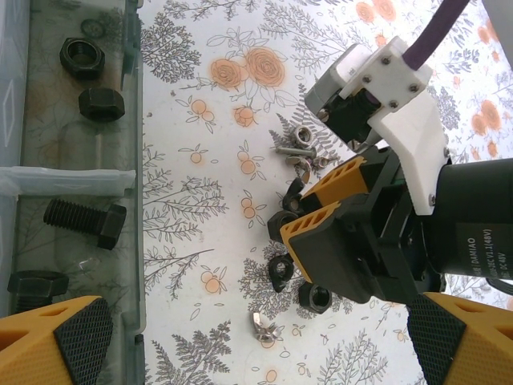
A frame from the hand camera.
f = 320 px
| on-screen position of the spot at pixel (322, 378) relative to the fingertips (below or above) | Below |
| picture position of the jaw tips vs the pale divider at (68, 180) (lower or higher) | Lower |
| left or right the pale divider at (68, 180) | Left |
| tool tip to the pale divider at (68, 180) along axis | 76 mm |
